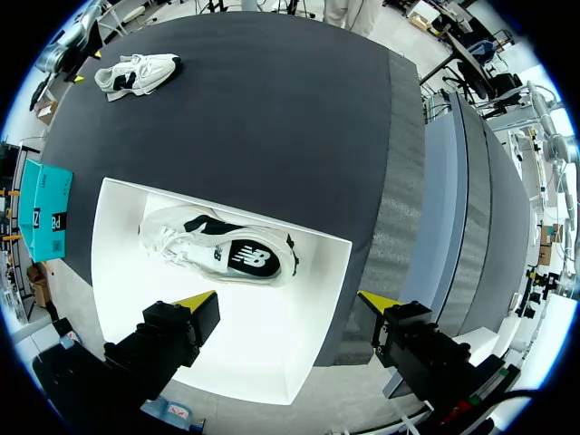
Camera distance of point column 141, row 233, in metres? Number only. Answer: 0.272
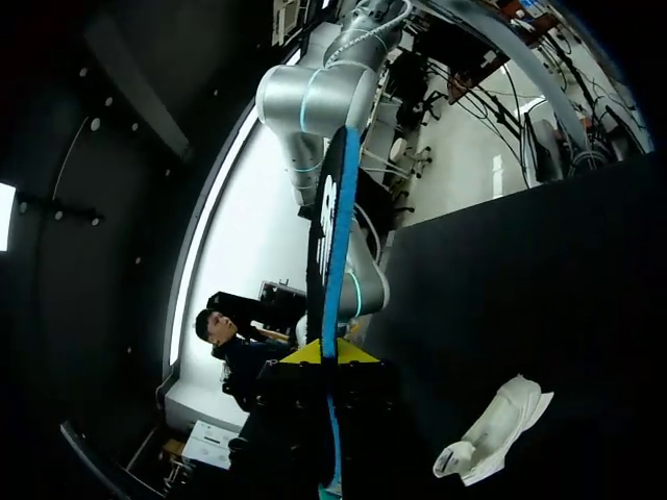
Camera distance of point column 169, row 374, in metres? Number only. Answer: 2.570
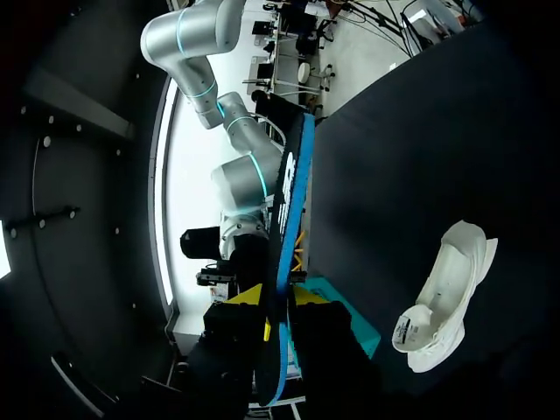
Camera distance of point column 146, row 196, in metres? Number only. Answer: 2.526
